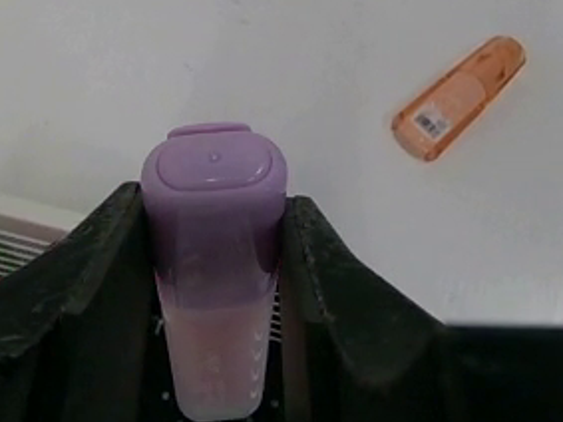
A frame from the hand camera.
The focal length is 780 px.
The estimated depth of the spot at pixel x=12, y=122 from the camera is 354 millimetres.
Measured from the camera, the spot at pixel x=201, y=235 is 134 millimetres away.
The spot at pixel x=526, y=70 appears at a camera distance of 401 millimetres.
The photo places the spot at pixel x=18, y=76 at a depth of 362 millimetres.
